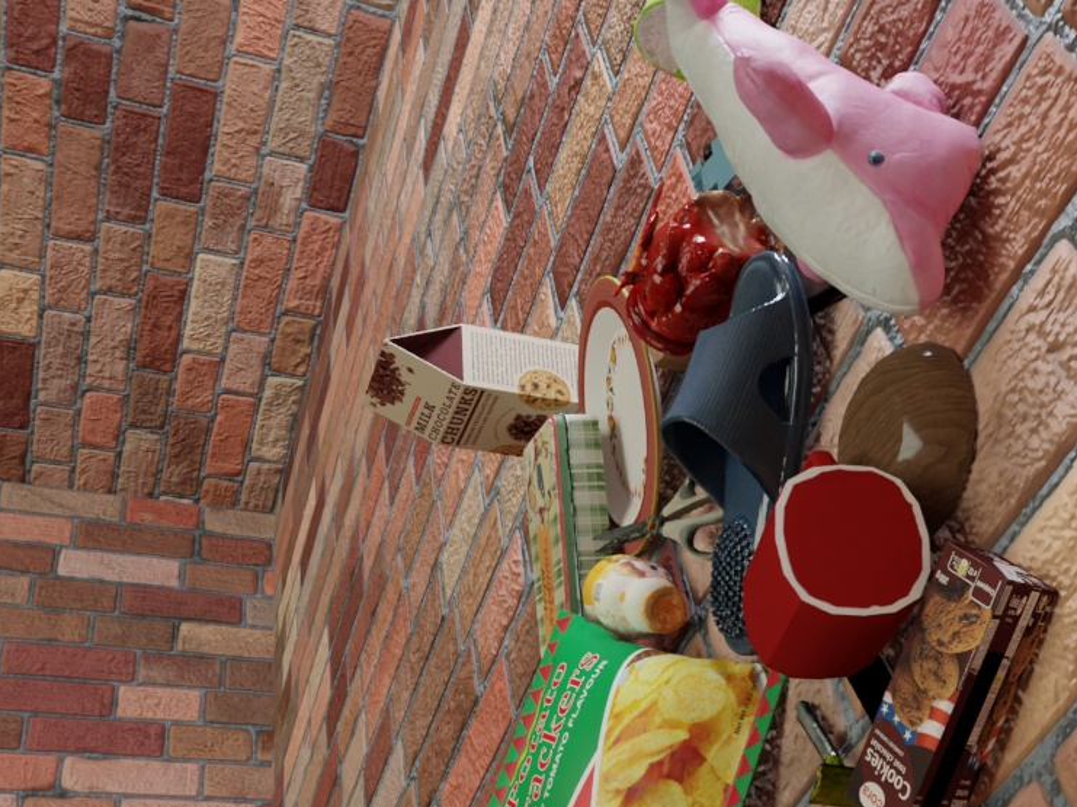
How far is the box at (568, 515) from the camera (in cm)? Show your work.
Endpoints: (549, 418), (549, 638)
Actual size ≈ 18.9 cm
Size in pixels = 638 - 418 = 220 px
Focal length ≈ 1330 px
Distance from the camera = focal length × actual size / size in pixels = 1330 × 18.9 / 220 = 114.3 cm
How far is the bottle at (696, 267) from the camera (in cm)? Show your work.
Endpoints: (731, 189), (657, 350)
Actual size ≈ 12.6 cm
Size in pixels = √((731 - 657)² + (350 - 189)²) = 177 px
Distance from the camera = focal length × actual size / size in pixels = 1330 × 12.6 / 177 = 94.7 cm
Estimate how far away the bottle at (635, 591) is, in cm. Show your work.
Endpoints: (582, 597), (686, 598)
Actual size ≈ 7.9 cm
Size in pixels = √((686 - 582)² + (598 - 597)²) = 104 px
Distance from the camera = focal length × actual size / size in pixels = 1330 × 7.9 / 104 = 101.0 cm
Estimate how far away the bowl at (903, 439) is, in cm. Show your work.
Endpoints: (929, 342), (929, 532)
Actual size ≈ 10.6 cm
Size in pixels = 532 - 342 = 190 px
Distance from the camera = focal length × actual size / size in pixels = 1330 × 10.6 / 190 = 74.2 cm
